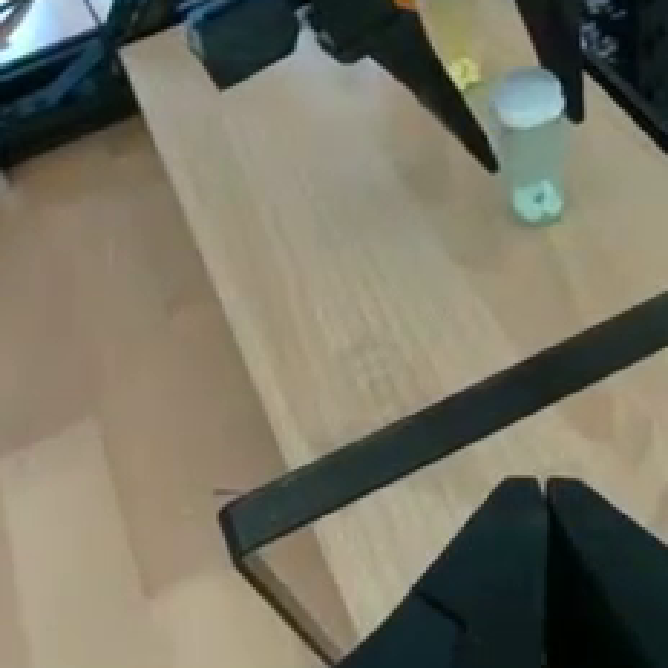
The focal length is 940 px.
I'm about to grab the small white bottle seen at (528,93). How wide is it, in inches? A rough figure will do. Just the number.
1
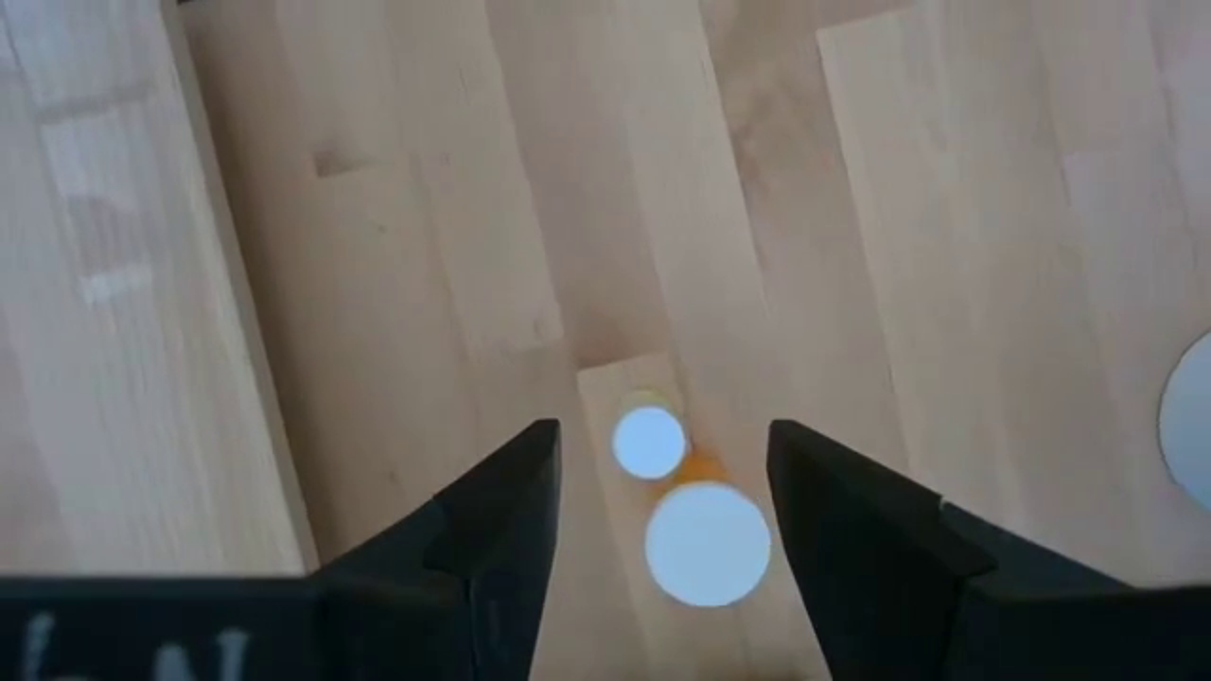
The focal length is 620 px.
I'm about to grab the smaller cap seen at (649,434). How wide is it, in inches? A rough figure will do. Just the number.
1
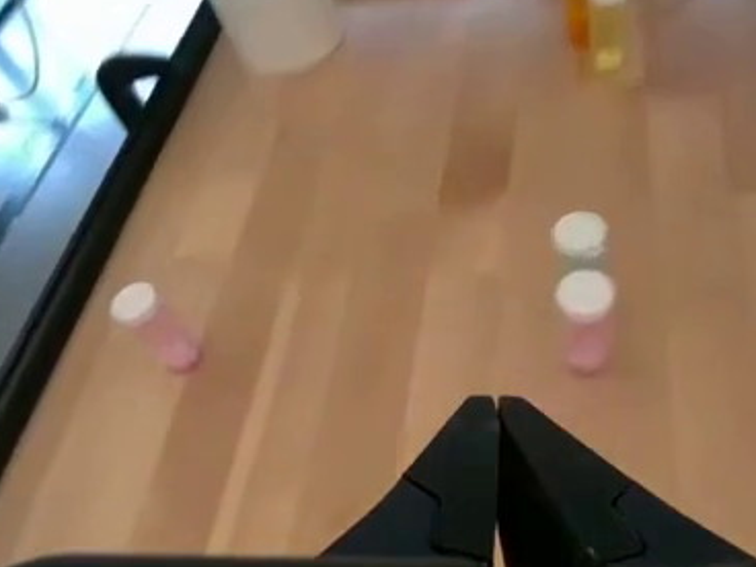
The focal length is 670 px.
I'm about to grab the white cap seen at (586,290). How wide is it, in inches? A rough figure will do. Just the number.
1
